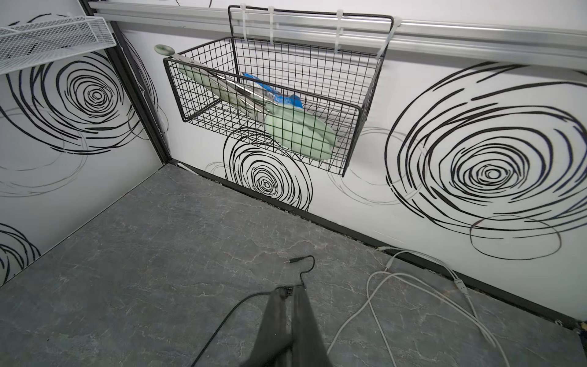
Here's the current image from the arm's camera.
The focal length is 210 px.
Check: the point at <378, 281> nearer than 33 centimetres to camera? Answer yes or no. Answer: No
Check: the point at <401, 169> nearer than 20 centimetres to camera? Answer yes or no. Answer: No
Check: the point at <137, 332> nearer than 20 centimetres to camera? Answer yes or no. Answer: No
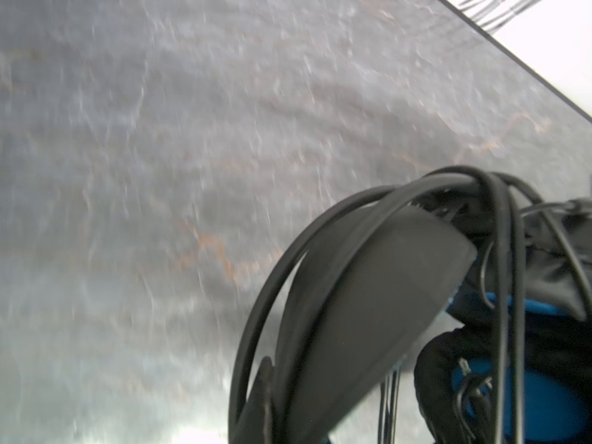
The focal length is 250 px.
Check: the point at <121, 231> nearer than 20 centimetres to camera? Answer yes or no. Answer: Yes
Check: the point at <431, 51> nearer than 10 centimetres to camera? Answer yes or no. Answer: No
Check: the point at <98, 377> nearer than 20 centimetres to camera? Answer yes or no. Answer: Yes
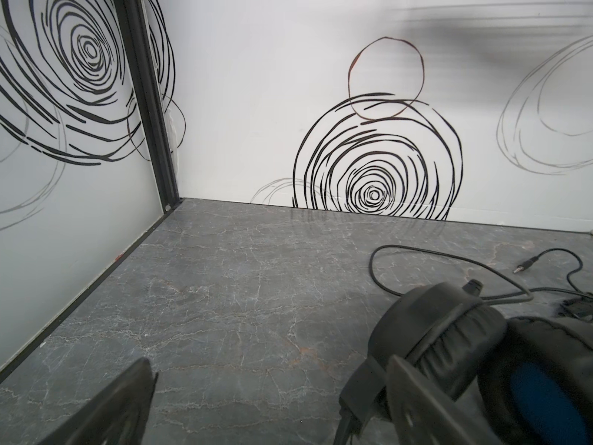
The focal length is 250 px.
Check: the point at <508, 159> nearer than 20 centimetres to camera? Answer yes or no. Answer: No
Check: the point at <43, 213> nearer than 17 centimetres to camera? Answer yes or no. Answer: No
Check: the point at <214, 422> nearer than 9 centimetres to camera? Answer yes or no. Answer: No
